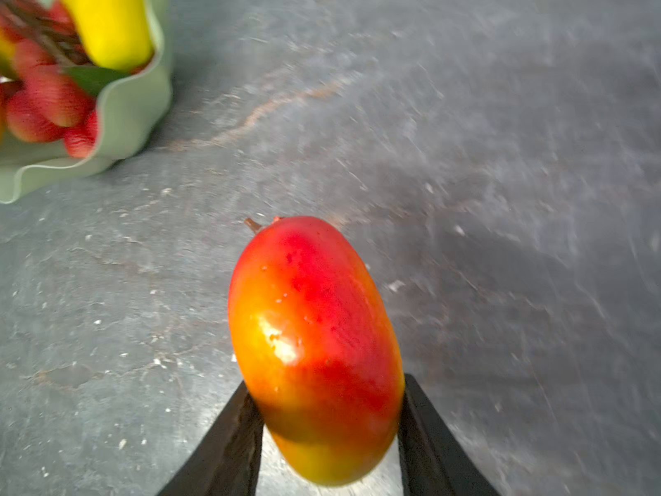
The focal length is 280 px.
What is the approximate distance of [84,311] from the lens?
0.234m

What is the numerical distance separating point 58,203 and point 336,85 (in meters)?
0.294

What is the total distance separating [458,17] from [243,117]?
173mm

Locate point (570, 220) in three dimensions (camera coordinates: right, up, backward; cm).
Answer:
(12.6, 1.4, -14.6)

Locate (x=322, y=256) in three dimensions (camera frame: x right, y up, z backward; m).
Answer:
(-0.002, -0.002, -0.079)

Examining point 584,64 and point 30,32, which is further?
point 30,32

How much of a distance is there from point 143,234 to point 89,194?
8.9cm

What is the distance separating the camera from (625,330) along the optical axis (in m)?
0.131

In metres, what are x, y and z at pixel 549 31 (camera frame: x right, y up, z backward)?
(0.136, 0.126, -0.168)

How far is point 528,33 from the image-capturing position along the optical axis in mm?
171

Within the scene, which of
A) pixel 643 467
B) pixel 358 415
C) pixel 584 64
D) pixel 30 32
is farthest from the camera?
pixel 30 32

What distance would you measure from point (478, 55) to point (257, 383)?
8.56 inches

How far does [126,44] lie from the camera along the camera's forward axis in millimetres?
195

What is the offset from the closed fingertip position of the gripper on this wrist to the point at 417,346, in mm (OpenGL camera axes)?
(50, -4, -59)

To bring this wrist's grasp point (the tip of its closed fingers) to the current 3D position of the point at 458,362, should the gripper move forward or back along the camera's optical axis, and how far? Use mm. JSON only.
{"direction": "forward", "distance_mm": 52}

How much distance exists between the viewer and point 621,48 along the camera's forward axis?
0.154 m

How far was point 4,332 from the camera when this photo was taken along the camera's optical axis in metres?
0.258

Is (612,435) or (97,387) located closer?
(612,435)

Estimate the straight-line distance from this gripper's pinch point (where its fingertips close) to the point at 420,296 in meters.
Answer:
0.085

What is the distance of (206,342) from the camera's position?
19.5cm

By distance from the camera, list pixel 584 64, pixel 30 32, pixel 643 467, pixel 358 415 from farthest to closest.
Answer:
pixel 30 32 → pixel 584 64 → pixel 643 467 → pixel 358 415

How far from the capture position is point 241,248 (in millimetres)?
201

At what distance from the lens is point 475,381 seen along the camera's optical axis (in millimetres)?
145

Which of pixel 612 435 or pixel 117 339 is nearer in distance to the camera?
pixel 612 435

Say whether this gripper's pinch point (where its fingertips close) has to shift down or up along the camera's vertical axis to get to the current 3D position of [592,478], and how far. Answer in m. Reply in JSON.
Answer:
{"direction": "down", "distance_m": 0.047}

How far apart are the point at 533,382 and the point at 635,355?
0.145 feet

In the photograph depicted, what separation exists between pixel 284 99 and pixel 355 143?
0.241ft
